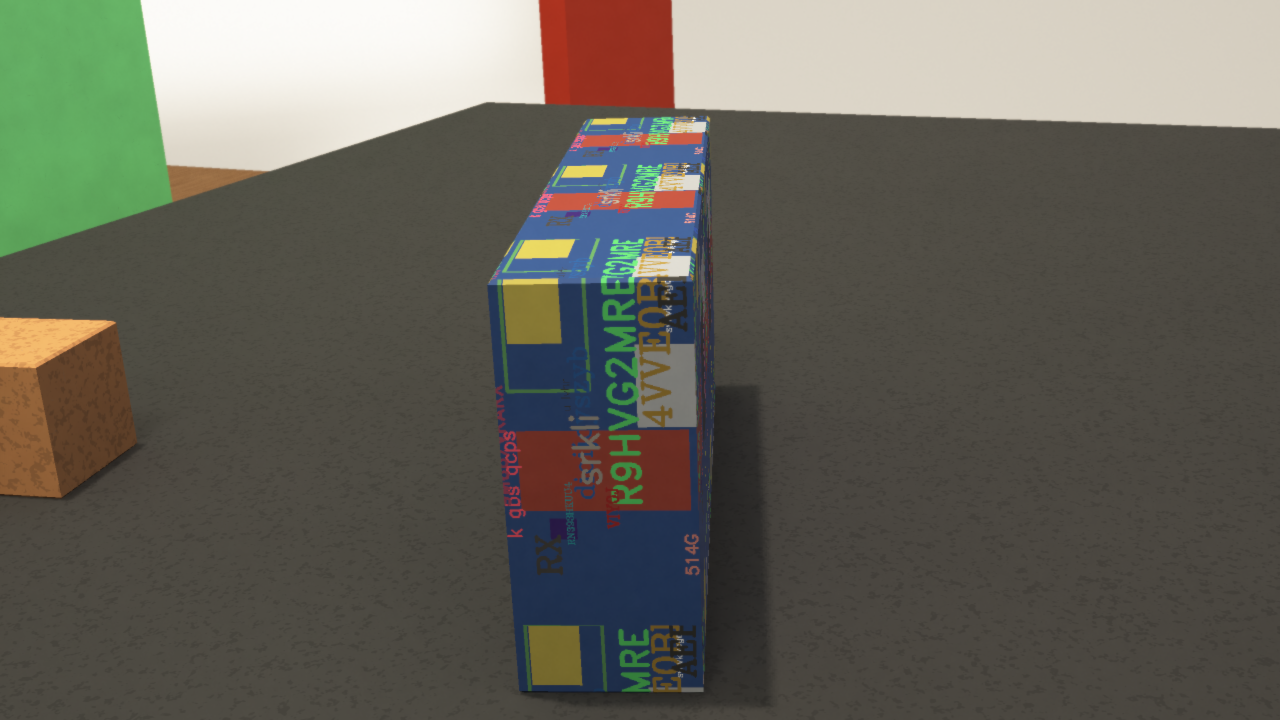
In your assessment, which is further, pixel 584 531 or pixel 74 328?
pixel 74 328

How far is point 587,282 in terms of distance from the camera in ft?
0.823

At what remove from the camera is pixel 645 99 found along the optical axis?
2.727m

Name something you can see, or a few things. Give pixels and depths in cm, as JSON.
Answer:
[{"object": "box", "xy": [610, 411], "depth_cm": 25.9}]

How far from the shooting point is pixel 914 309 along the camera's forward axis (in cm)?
51.5

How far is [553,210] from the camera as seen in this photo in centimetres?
30.3

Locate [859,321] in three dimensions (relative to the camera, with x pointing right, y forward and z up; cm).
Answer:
(8.1, 50.4, 1.4)

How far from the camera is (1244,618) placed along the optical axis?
299 millimetres

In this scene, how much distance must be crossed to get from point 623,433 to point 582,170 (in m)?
0.104

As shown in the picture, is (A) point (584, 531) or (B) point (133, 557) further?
(B) point (133, 557)

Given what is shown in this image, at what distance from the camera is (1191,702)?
270 millimetres

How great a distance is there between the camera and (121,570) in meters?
0.340

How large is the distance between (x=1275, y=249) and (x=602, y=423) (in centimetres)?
42.1

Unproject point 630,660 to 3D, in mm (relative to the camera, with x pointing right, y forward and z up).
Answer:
(-2, 277, -61)

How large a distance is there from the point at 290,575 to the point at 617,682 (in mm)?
99

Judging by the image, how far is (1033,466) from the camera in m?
0.378

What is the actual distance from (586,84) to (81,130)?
145.0 cm

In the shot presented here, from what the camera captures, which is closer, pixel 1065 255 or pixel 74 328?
pixel 74 328
